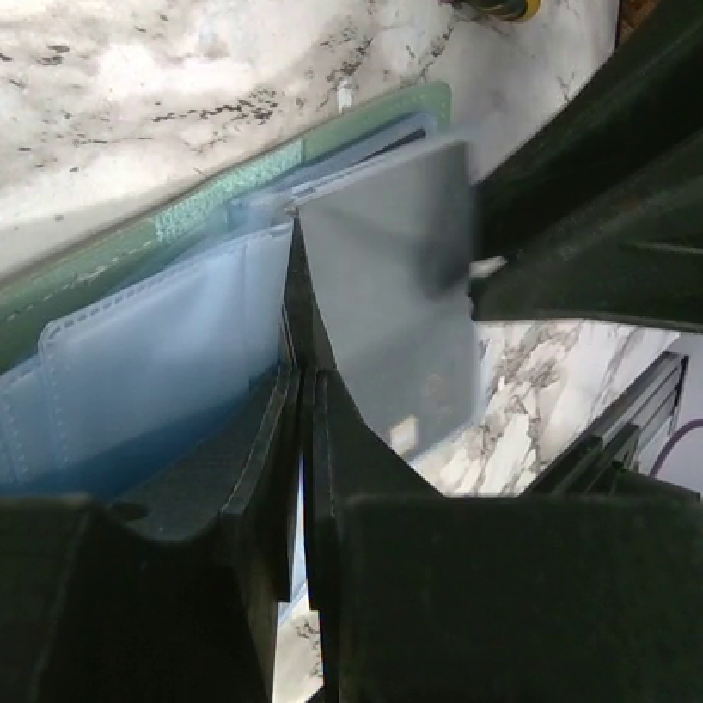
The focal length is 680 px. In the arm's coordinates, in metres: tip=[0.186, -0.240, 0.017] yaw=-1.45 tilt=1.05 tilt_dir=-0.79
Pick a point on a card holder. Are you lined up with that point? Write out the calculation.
Card holder: at (146, 334)
Where the gripper would land if lowered straight down: (301, 384)
Gap right in the picture ~ -0.038 m
Gap up in the picture ~ 0.024 m
Picture right, in the arm's axes = (cos(yaw), sin(yaw)) = (cos(-1.45), sin(-1.45)) = (0.121, -0.993)
Picture up, in the arm's axes = (-sin(yaw), cos(yaw)) = (0.993, 0.121)
Move = gap right * picture right + gap up * picture up = -0.038 * (0.121, -0.993) + 0.024 * (0.993, 0.121) = (0.019, 0.041) m
Target = tip + move = (0.186, -0.240) + (0.019, 0.041) = (0.205, -0.199) m
Distance to move = sqrt(0.019**2 + 0.041**2) = 0.045 m
Lined up (within 0.02 m)? 0.045 >= 0.02, so no
